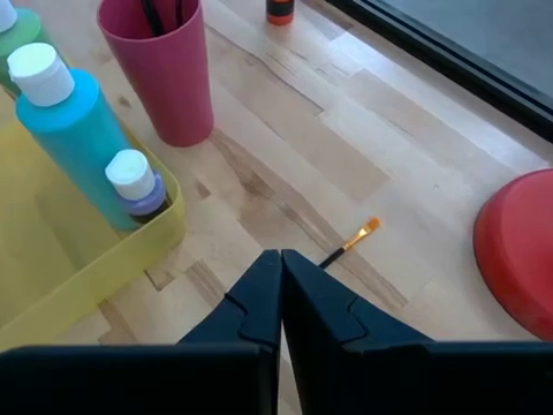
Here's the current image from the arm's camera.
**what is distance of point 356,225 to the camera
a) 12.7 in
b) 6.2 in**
a) 12.7 in

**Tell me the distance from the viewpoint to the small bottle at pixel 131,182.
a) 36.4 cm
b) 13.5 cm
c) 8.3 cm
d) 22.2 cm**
d) 22.2 cm

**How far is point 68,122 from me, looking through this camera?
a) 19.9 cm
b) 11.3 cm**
a) 19.9 cm

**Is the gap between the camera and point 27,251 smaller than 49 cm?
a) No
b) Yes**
b) Yes

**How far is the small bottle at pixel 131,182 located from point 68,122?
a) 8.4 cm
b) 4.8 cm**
b) 4.8 cm

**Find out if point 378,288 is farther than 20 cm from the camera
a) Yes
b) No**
a) Yes

